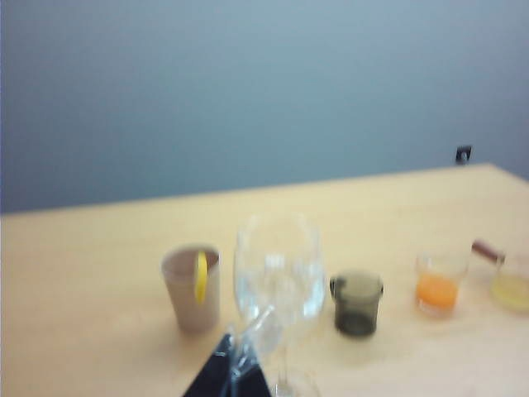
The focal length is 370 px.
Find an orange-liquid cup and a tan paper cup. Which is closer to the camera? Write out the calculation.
Orange-liquid cup: at (438, 284), depth ≈ 47.5 cm
Tan paper cup: at (192, 285), depth ≈ 41.8 cm
Compare the depths: 41.8 < 47.5
Closer to the camera: tan paper cup
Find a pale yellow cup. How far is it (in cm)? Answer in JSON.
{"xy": [512, 285], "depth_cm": 50.1}
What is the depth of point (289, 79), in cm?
163.2
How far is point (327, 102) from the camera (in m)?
1.725
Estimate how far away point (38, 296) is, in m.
0.545
